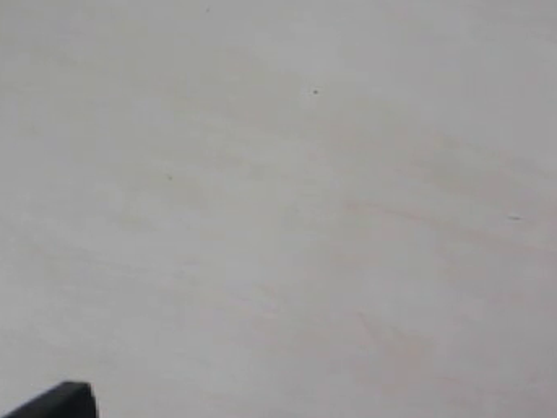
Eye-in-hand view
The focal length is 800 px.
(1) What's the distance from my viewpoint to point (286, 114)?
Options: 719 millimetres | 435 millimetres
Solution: 435 millimetres
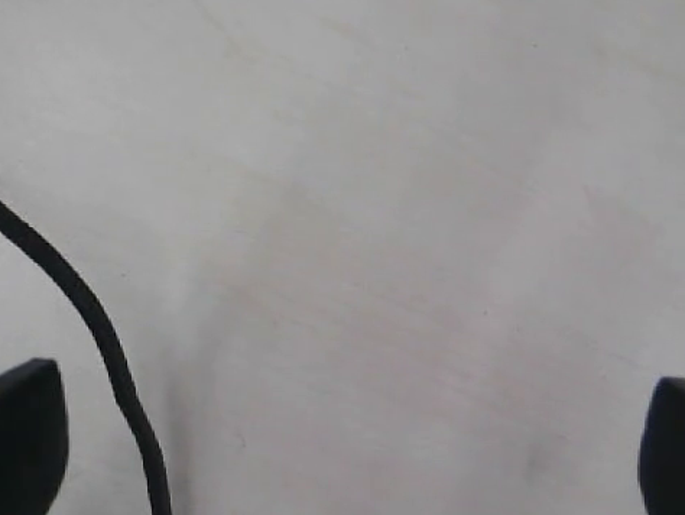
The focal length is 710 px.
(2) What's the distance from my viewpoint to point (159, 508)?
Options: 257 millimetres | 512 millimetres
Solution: 257 millimetres
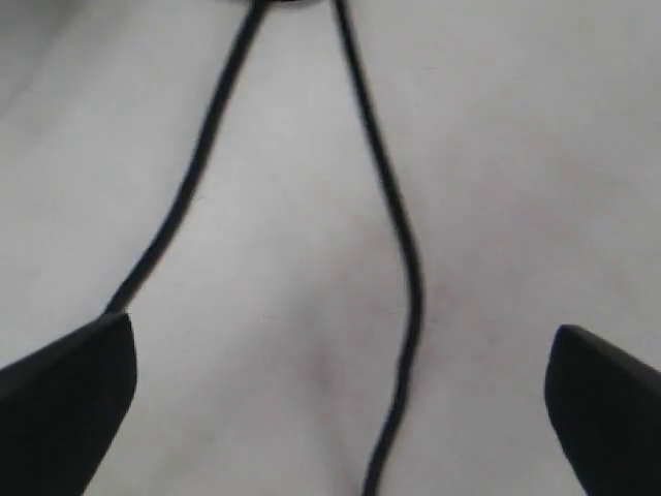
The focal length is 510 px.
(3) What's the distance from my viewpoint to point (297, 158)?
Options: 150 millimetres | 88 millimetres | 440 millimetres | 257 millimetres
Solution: 257 millimetres
